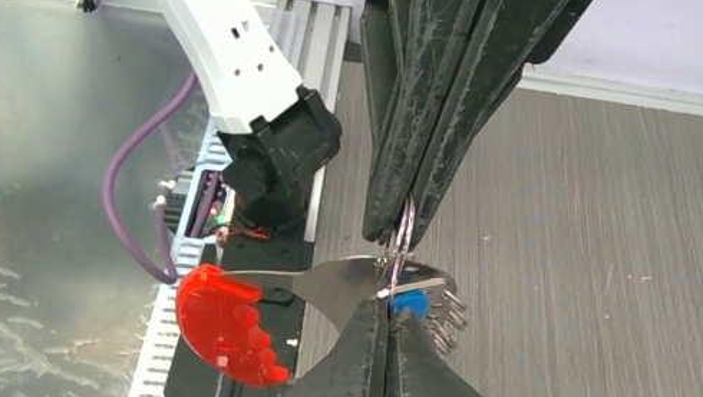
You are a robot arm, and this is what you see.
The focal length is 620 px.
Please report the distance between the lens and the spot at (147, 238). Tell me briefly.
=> Depth: 58.5 centimeters.
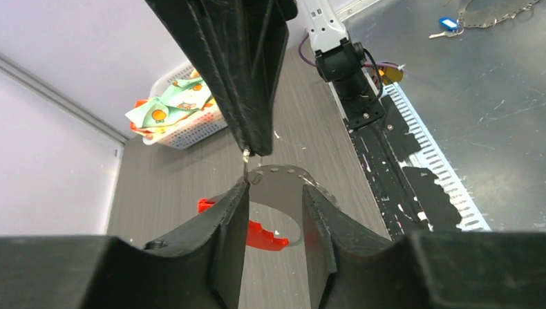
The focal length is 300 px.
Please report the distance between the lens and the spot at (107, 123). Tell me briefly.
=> Depth: 100.2 centimeters.
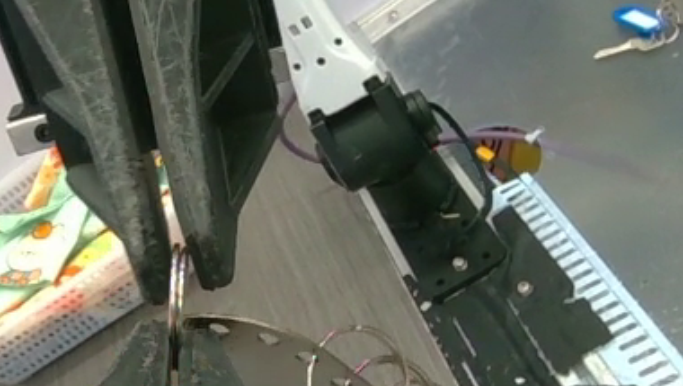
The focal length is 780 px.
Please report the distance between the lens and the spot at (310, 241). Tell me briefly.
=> Depth: 74.2 centimeters.
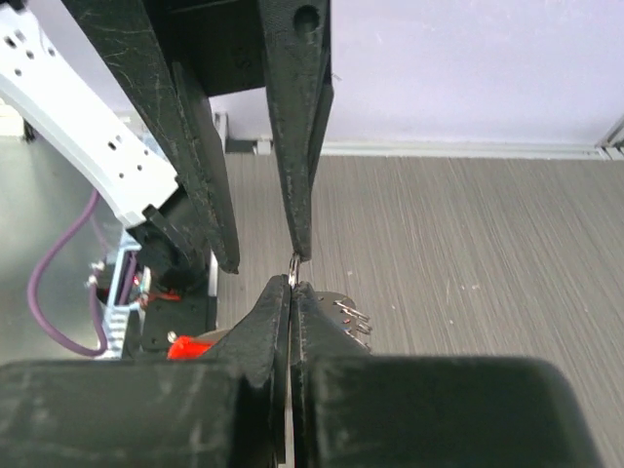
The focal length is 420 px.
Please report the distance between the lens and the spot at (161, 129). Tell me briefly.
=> Depth: 12.9 centimeters.
